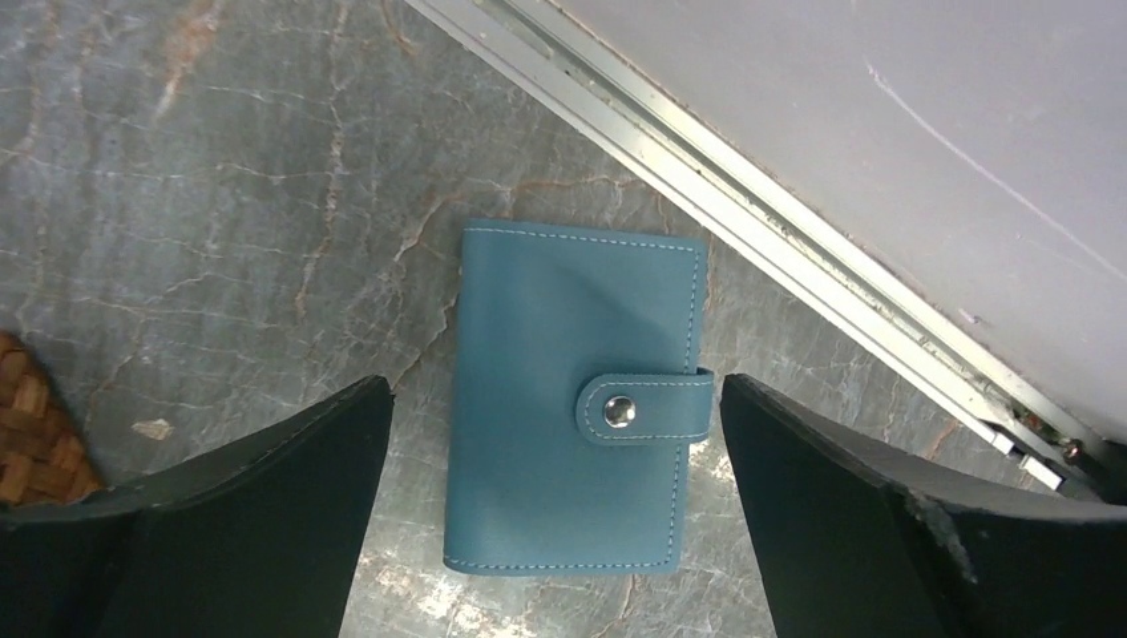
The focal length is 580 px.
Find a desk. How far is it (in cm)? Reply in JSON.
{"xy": [200, 200], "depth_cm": 16.9}
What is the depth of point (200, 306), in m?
0.171
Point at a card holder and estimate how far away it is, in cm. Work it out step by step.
Position in the image: (572, 399)
Endpoints: (572, 573), (591, 229)
Size in pixels = sqrt((591 - 572)^2 + (573 - 229)^2) = 345 px
Physical size: about 10.4 cm
Distance from the camera = focal length * physical size / size in pixels = 580 * 10.4 / 345 = 17.5 cm
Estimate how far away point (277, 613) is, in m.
0.090
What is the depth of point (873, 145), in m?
0.184
